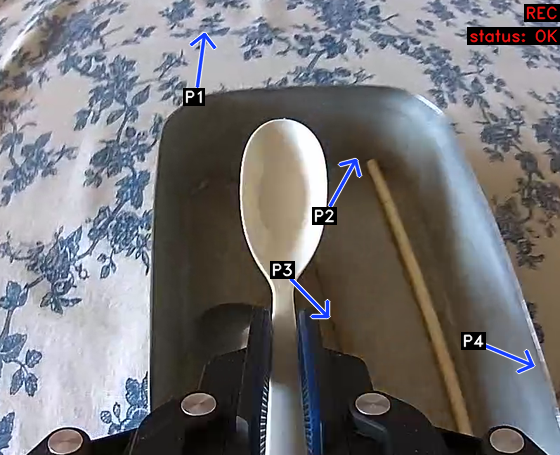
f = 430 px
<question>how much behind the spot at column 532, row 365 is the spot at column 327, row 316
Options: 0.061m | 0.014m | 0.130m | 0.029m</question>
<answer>0.061m</answer>
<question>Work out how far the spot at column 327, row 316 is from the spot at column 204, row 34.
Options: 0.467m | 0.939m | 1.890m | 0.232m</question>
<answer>0.232m</answer>
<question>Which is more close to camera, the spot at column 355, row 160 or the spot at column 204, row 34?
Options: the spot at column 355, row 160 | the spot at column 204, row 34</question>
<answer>the spot at column 355, row 160</answer>
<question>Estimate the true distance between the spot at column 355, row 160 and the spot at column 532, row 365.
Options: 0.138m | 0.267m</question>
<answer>0.138m</answer>
